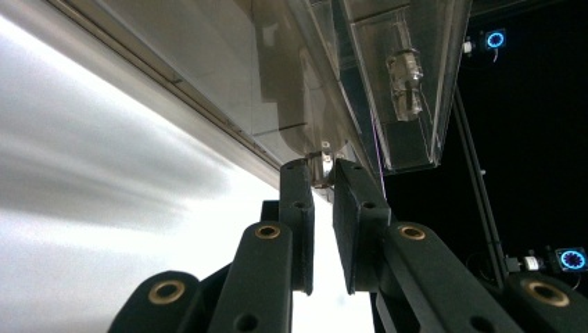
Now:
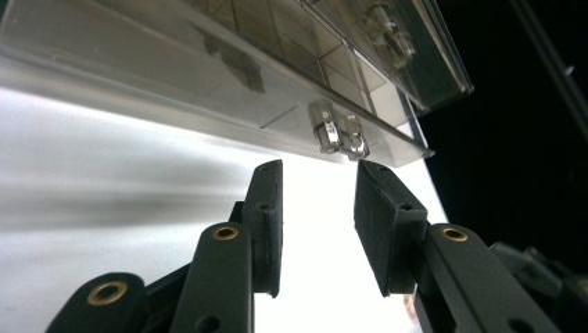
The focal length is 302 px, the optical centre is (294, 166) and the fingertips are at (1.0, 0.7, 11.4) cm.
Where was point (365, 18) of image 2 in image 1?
[394, 60]
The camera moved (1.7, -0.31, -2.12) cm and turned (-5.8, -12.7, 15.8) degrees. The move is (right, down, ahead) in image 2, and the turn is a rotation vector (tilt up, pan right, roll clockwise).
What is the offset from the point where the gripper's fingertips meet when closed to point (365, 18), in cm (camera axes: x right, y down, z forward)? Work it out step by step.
In image 1: (394, 60)
Lens distortion: small
Without the rotation = (394, 60) rotated by (5.8, 12.7, -15.8) degrees = (438, -25)
Shift in x = 438 − 365 = 73 px
Pixels from centre = 438 − 294 = 144 px
Depth = (focal length × move right − pixels from centre × move ahead) ÷ shift = (302 × 1.7 − 144 × (-2.12)) ÷ 73 = (513.4 − (-305.28)) ÷ 73 = 818.68 ÷ 73 = 11.2 cm
Right of the camera = (x − centre x) × depth ÷ focal length = (365 − 294) × 11.2 ÷ 302 = 2.6 cm
Down from the camera = (y − centre y) × depth ÷ focal length = (18 − 166) × 11.2 ÷ 302 = -5.5 cm
From the fingertips = (right, down, depth) − fingertips = (2.6, -5.5, 11.2) − (1.0, 0.7, 11.4) = (1.6, -6.2, -0.2) cm
If I closed now, would that point be between the fingertips? no
